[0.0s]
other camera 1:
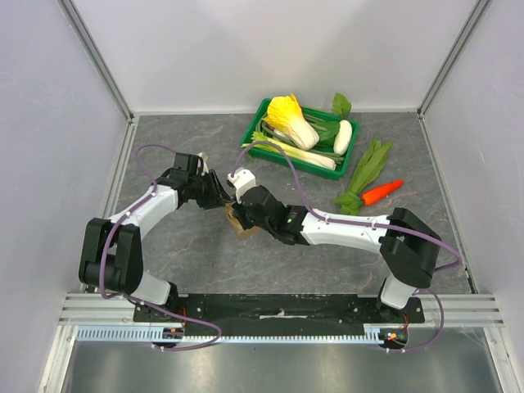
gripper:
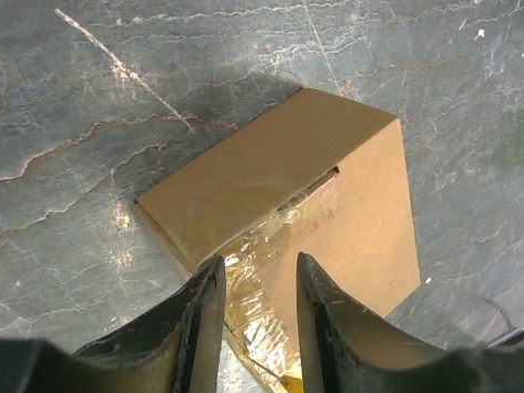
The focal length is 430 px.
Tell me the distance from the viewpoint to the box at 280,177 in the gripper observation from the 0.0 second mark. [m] The photo places the box at 280,177 in the gripper observation from the 0.0 second mark at a depth of 0.17 metres.
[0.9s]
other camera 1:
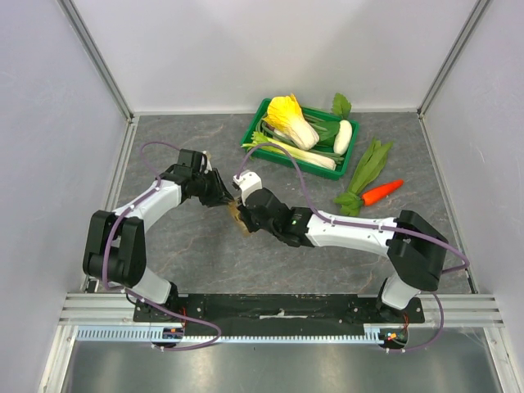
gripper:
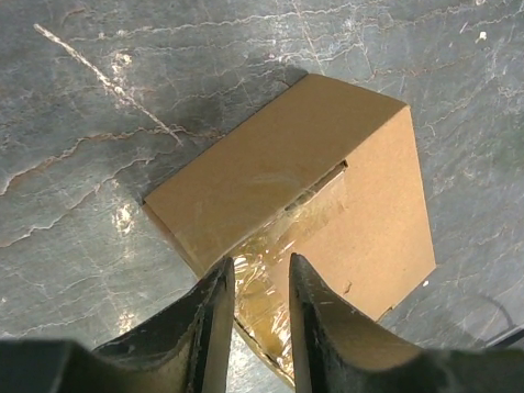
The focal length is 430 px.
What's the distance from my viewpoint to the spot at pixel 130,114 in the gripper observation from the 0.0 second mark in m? The spot at pixel 130,114 in the gripper observation from the 0.0 second mark is at a depth of 0.17 metres.
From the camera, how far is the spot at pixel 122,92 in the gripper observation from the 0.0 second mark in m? Along the camera's viewing axis, the spot at pixel 122,92 in the gripper observation from the 0.0 second mark is 0.17 metres out.
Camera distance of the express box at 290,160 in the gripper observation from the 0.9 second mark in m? The express box at 290,160 in the gripper observation from the 0.9 second mark lies at roughly 0.17 metres from the camera.
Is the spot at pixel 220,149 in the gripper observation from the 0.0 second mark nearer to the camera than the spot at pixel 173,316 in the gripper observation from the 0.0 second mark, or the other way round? Checking the spot at pixel 173,316 in the gripper observation from the 0.0 second mark against the spot at pixel 220,149 in the gripper observation from the 0.0 second mark, the one with less depth is the spot at pixel 173,316 in the gripper observation from the 0.0 second mark.
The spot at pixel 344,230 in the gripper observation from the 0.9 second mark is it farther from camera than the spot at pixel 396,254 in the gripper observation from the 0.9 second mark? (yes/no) No
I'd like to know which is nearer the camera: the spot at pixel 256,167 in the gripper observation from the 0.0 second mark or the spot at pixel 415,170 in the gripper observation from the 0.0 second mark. Of the spot at pixel 256,167 in the gripper observation from the 0.0 second mark and the spot at pixel 415,170 in the gripper observation from the 0.0 second mark, the one in front from the camera's view is the spot at pixel 256,167 in the gripper observation from the 0.0 second mark.
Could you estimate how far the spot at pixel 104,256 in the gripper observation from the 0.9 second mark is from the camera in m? The spot at pixel 104,256 in the gripper observation from the 0.9 second mark has a depth from the camera of 0.19 metres.
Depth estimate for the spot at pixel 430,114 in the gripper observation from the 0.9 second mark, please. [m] In camera coordinates, the spot at pixel 430,114 in the gripper observation from the 0.9 second mark has a depth of 0.28 metres.
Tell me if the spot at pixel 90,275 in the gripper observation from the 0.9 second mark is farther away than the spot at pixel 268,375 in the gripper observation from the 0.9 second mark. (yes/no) No
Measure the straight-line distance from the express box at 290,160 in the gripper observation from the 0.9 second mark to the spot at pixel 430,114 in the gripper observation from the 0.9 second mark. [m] Going straight from the express box at 290,160 in the gripper observation from the 0.9 second mark to the spot at pixel 430,114 in the gripper observation from the 0.9 second mark covers 0.15 metres.
